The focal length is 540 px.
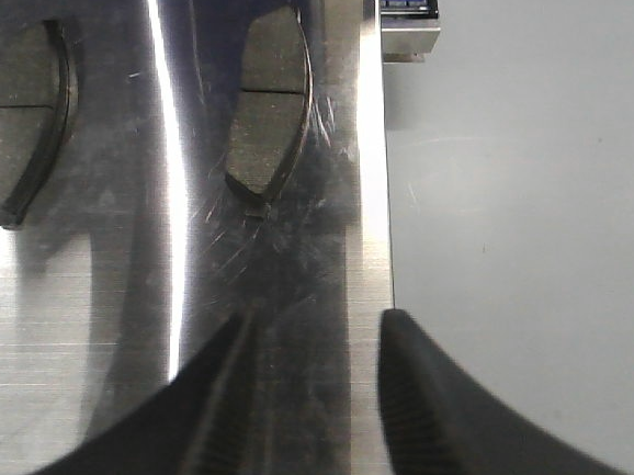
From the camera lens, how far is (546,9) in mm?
1077

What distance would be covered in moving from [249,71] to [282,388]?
0.151 m

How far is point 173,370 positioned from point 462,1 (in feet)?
3.474

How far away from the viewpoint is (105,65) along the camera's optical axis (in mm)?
288

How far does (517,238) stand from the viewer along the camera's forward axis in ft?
3.258

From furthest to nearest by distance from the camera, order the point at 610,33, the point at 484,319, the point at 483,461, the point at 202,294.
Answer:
the point at 610,33, the point at 484,319, the point at 202,294, the point at 483,461

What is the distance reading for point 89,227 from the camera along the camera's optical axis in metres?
0.268

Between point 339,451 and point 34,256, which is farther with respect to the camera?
point 34,256

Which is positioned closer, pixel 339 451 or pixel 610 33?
pixel 339 451

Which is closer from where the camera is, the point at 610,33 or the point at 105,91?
the point at 105,91

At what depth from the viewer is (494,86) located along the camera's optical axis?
1.046m

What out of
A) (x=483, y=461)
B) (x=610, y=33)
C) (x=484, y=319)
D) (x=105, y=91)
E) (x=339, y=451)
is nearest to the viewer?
(x=483, y=461)

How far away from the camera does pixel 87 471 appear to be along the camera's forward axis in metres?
0.062

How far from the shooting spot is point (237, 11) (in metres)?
0.288

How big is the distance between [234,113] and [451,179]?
79.9 centimetres

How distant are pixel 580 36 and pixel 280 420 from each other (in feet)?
3.579

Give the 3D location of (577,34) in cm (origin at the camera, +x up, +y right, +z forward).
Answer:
(40.1, 51.3, 106.3)

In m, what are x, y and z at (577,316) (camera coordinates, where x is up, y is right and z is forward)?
(-0.134, 0.444, 0.937)

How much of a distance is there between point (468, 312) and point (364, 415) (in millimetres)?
779

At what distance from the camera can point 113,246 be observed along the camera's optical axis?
264 mm

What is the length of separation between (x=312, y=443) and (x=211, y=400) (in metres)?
0.172

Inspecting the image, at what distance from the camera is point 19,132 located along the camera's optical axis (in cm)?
26.9

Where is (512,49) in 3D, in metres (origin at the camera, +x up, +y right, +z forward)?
(0.370, 0.385, 1.060)
